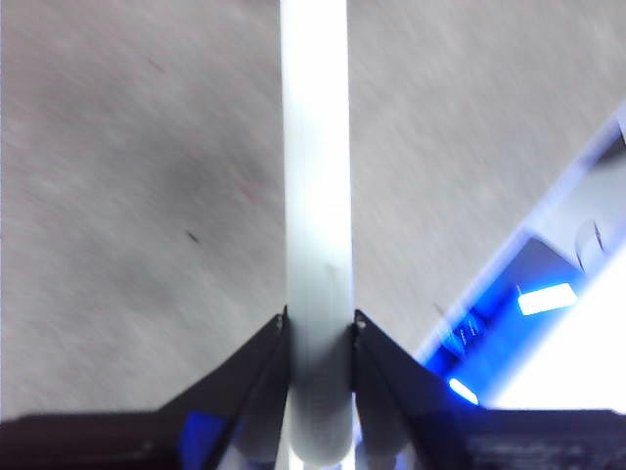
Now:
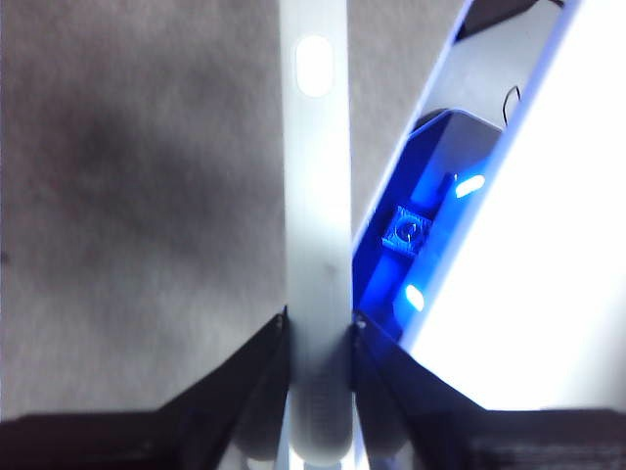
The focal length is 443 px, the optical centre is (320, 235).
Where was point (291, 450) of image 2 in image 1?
moved
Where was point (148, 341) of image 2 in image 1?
hidden
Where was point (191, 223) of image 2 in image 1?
hidden
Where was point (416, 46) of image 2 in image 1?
[556, 158]
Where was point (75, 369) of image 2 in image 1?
[220, 339]
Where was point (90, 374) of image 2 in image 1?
[230, 346]
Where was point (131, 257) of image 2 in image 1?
hidden
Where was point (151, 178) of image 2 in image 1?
hidden
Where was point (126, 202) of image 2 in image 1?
hidden
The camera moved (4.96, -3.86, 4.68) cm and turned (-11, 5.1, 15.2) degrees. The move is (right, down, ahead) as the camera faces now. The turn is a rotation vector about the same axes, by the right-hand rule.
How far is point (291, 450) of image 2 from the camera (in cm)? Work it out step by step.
Same point in image 1: it moved, so can't triangulate
Depth by eye ≈ 11.6 cm
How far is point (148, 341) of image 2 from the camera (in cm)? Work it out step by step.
Same point in image 1: hidden, so can't triangulate
Depth by eye ≈ 22.3 cm
